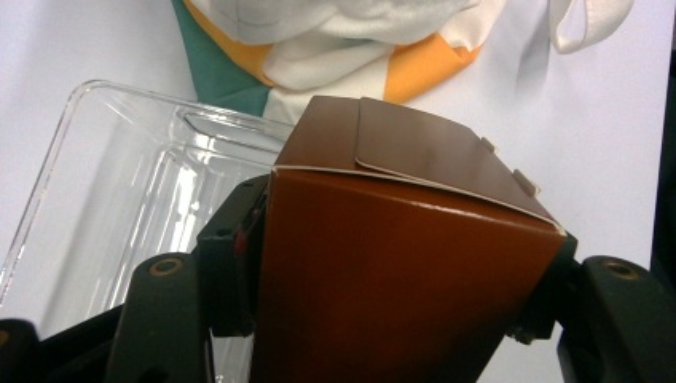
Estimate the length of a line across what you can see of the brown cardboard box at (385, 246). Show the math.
True span ≈ 5.7 cm
Edges: (267, 236), (549, 262)
Span in the image = sqrt((549 - 267)^2 + (262 - 236)^2) = 283 px
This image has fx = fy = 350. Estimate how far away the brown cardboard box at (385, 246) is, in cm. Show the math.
Distance = focal length * true span / span in the image = 350 * 5.7 / 283 = 7.0 cm
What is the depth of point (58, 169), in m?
0.134
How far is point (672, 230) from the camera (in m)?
0.225
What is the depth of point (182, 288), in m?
0.065
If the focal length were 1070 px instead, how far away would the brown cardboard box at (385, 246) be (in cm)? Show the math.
Distance = focal length * true span / span in the image = 1070 * 5.7 / 283 = 21.6 cm
